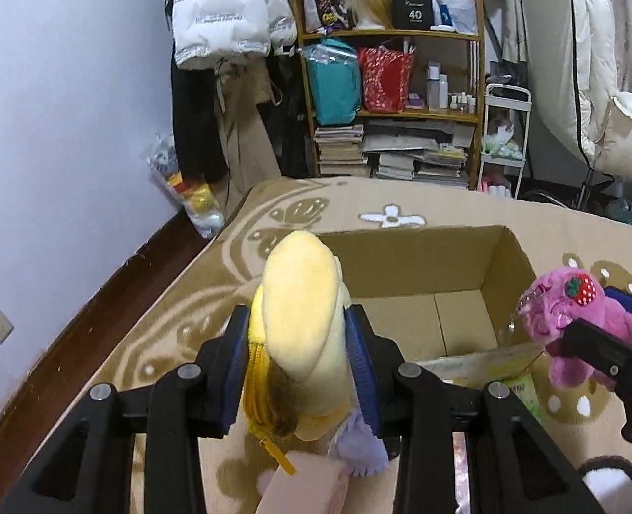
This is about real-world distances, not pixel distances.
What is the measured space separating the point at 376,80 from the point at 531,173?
93.3 centimetres

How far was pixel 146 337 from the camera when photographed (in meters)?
0.367

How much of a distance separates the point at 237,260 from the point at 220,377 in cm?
41.5

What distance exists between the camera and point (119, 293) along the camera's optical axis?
1.018 meters

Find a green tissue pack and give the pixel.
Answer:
(524, 399)

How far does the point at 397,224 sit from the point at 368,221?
0.048 metres

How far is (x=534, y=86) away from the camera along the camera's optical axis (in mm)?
770

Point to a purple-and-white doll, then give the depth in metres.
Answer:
(362, 451), 0.207 metres

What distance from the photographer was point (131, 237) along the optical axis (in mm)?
1062

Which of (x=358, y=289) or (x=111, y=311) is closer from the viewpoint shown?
(x=358, y=289)

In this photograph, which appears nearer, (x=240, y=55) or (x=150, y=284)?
(x=240, y=55)

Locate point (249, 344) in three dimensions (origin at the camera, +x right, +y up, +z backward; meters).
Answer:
(-0.024, -0.032, -0.106)

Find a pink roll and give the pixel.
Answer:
(303, 510)

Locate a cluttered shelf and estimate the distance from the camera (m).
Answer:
(392, 77), 0.938 m

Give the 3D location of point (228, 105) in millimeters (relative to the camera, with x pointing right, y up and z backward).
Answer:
(-313, 543, -966)

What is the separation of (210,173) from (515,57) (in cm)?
133.9

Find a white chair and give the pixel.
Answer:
(608, 122)

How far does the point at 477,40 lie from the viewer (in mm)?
741

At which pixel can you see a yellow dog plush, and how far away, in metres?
(303, 323), 0.101 metres

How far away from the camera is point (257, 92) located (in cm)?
101.3

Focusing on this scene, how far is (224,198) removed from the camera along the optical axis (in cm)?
118.0

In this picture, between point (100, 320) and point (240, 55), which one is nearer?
point (240, 55)

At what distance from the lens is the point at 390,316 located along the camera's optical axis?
35.0 centimetres
